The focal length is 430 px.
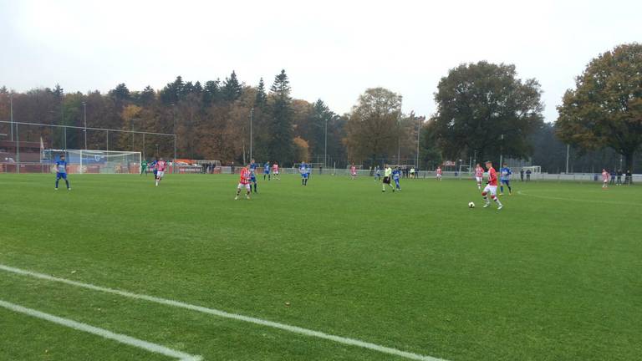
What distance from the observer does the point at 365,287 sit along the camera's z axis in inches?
242

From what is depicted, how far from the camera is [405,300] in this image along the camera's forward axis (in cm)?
555

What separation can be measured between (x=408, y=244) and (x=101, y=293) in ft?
19.7

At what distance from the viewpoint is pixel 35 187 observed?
23.8 meters

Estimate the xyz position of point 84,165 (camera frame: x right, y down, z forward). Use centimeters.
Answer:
(-3011, -186, 5494)

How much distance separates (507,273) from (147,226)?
841cm

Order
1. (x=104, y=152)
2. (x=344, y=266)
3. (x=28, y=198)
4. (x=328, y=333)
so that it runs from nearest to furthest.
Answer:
(x=328, y=333) → (x=344, y=266) → (x=28, y=198) → (x=104, y=152)

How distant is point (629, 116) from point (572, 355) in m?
55.0

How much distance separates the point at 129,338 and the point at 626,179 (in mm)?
62827

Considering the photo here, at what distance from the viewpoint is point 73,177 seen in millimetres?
39812

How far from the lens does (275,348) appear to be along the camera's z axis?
408 centimetres

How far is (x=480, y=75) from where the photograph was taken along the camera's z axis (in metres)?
60.2

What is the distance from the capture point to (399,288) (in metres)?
6.05

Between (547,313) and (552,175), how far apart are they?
79.9 meters

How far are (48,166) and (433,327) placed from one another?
59.5 metres

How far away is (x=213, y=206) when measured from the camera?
52.6 feet

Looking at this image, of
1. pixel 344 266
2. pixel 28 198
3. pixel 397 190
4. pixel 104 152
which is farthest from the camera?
pixel 104 152

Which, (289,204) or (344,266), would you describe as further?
(289,204)

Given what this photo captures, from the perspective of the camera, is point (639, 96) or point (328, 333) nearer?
point (328, 333)

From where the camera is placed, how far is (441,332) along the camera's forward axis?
4.55 metres

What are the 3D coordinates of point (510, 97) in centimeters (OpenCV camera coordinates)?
(2577, -1132, 5884)

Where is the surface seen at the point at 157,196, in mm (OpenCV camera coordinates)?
(-7500, 748, 19844)

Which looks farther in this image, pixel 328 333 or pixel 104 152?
pixel 104 152
